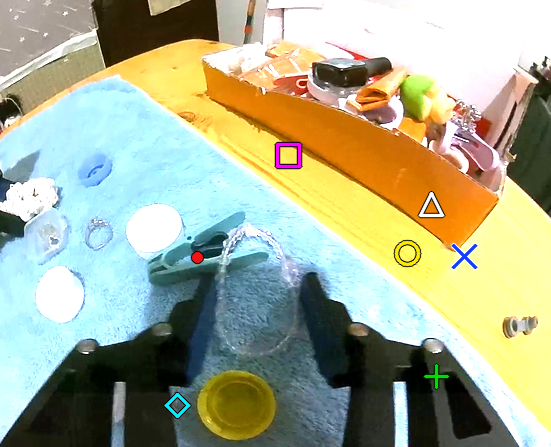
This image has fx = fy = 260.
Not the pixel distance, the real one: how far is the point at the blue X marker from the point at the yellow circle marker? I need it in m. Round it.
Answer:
0.05 m
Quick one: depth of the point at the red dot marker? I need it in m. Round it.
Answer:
0.12 m
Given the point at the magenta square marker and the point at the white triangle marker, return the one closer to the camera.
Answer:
the point at the white triangle marker
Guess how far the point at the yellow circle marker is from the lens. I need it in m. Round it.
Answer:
0.15 m
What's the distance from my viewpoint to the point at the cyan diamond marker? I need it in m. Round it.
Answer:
0.09 m
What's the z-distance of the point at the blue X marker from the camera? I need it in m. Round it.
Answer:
0.14 m
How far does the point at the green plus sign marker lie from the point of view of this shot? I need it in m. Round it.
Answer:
0.05 m
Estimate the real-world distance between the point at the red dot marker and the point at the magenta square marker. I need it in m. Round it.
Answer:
0.11 m
